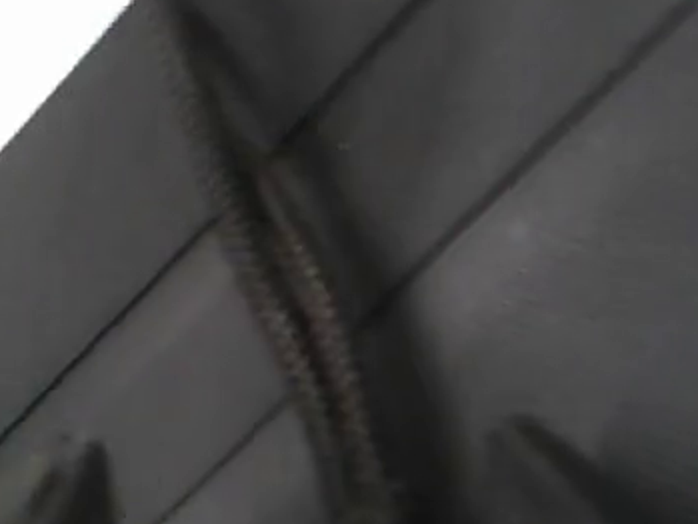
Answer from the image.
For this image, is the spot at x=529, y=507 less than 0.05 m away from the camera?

No.

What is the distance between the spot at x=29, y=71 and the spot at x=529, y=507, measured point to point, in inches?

13

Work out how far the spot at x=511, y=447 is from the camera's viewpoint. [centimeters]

11

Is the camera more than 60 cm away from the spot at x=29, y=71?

No.

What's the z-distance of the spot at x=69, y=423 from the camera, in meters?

0.16

